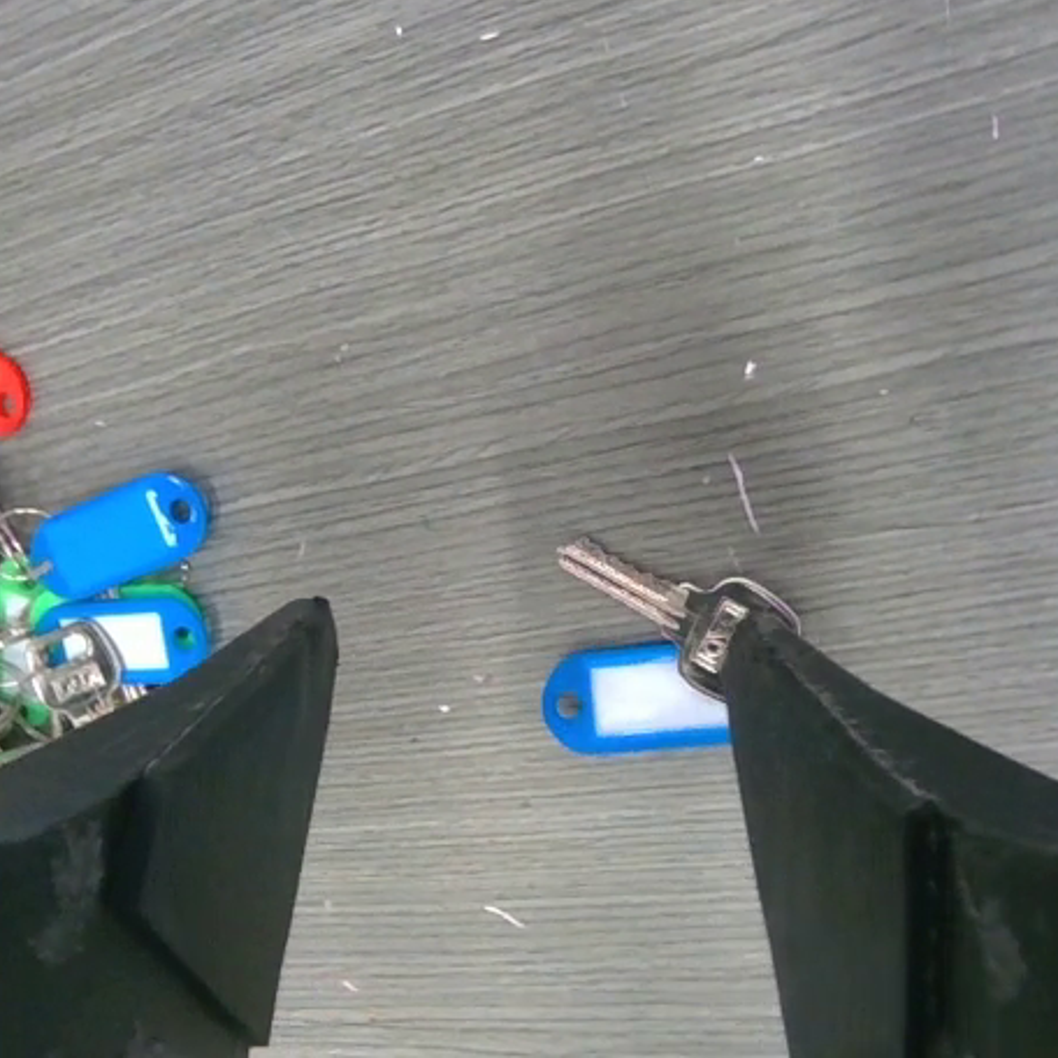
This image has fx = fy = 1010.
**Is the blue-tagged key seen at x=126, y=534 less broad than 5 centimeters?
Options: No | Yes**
Yes

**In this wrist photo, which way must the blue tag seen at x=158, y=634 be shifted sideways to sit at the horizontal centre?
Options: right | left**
right

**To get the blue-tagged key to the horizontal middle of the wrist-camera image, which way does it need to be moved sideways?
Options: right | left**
right

